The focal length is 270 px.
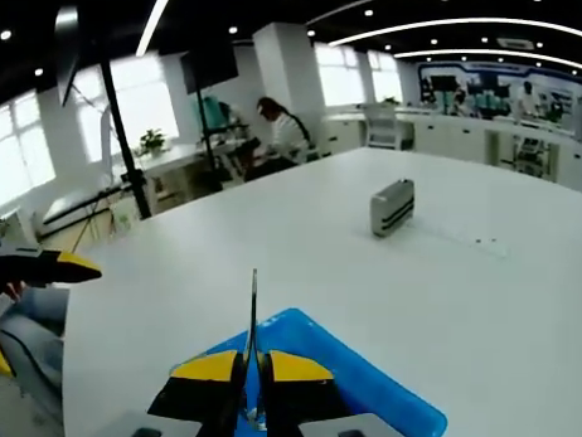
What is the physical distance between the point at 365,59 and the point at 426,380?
6590 millimetres

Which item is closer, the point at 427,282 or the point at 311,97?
the point at 427,282

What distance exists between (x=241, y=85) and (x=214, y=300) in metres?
4.574

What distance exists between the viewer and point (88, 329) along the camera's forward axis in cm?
26.8

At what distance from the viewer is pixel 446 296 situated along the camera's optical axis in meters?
0.271

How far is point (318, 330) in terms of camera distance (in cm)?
19.7

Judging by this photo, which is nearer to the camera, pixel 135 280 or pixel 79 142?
pixel 135 280

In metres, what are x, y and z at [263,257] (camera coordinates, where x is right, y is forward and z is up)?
(-0.042, 0.409, -0.061)

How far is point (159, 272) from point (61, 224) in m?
4.256

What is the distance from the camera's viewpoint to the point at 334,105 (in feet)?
16.225

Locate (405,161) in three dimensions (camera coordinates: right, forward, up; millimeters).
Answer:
(399, 850, 194)

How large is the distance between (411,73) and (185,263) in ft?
24.229

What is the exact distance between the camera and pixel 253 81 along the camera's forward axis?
4.242 m

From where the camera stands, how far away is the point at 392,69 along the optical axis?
5521mm

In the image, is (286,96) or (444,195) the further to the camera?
(286,96)

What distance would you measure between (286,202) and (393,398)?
1.690 ft

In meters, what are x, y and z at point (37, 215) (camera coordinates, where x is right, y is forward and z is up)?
(-3.866, 2.711, 0.070)

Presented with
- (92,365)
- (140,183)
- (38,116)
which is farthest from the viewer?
(38,116)

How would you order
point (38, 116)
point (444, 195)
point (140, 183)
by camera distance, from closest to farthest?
point (444, 195), point (140, 183), point (38, 116)

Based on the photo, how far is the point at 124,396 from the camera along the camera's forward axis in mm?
181

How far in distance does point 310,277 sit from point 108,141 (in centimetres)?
69.4

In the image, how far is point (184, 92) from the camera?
3776 mm

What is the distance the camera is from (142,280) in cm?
38.0
